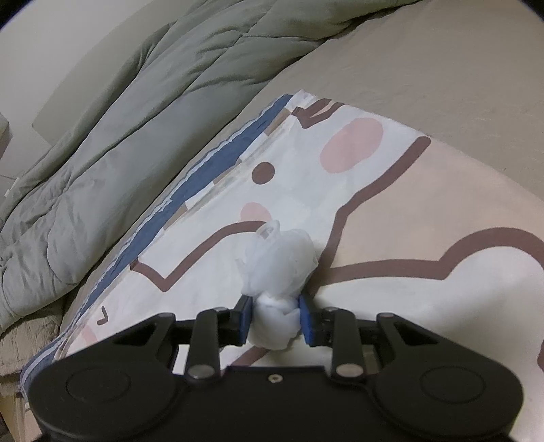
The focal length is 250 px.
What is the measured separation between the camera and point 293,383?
0.053 metres

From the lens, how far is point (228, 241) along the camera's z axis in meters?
0.226

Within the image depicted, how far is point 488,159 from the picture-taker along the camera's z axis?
5.41 inches

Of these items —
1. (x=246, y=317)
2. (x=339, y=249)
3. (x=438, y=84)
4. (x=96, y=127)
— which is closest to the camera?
(x=246, y=317)

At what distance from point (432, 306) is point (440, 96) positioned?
0.716 ft

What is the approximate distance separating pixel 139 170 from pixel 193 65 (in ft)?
0.684

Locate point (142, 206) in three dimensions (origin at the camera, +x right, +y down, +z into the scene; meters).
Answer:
(-0.239, -0.053, 0.401)

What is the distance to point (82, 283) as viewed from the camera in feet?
1.434

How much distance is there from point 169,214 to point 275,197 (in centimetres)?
14.9

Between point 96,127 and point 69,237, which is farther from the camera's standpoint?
point 96,127

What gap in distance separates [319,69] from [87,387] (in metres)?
0.452

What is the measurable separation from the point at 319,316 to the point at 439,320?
0.069m

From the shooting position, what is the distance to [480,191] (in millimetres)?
119

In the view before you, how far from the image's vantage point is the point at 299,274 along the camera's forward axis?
0.130 metres

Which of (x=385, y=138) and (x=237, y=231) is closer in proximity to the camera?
(x=385, y=138)

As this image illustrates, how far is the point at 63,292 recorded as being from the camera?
16.03 inches

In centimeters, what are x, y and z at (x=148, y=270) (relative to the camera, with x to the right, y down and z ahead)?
(-13.9, 3.6, 24.7)

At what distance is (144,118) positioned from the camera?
0.370 metres

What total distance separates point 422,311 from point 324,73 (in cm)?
36.3

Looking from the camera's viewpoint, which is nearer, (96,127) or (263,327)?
(263,327)

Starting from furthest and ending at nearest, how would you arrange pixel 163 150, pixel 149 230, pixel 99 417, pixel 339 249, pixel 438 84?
pixel 163 150 → pixel 149 230 → pixel 438 84 → pixel 339 249 → pixel 99 417

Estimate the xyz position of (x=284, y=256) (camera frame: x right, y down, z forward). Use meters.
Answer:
(0.003, 0.010, 0.128)

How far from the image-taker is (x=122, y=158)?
0.374 m
